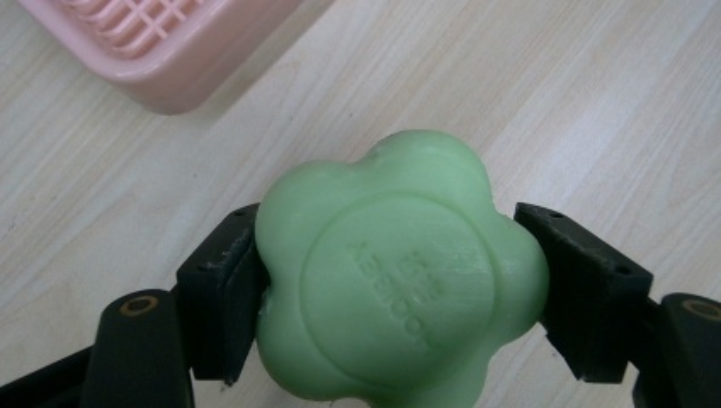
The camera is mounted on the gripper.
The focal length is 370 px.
### depth of the tray at (162, 43)
In centimetres, please.
12.6 centimeters

### pixel (48, 262) or pixel (408, 264) nearer to camera
pixel (408, 264)

### Check whether the distance from the camera to the pale green flower-shaped soap at (400, 276) exceeds 4 centimeters.
yes

### Checking: how far is pixel (519, 182) from my camera right now (centimetres)?
16.0 centimeters

### Can you tell how far pixel (373, 315) is from the camera (centimetres)?
7.1 centimeters

### If you measured straight from pixel (138, 33) to the tray at (162, 43) with a ruler, what would you get (centimetres)?
2.9 centimeters

